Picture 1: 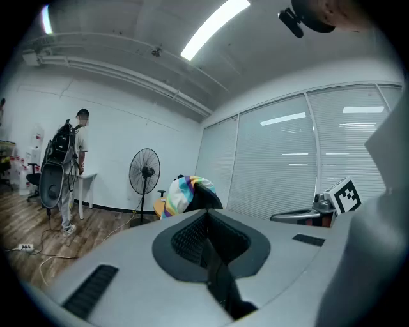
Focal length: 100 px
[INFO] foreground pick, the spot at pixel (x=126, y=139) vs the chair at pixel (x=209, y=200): chair at pixel (x=209, y=200)
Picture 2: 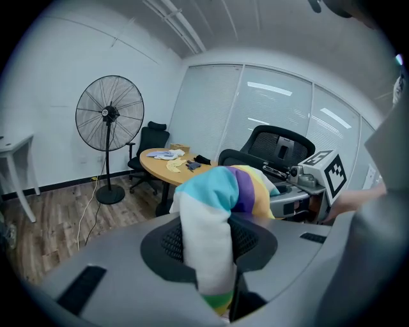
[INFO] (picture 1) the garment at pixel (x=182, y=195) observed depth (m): 0.38
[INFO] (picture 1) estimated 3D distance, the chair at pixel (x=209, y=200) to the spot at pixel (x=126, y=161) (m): 2.06
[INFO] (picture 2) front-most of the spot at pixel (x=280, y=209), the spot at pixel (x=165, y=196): spot at pixel (x=280, y=209)
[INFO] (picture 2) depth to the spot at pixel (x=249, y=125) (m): 1.18
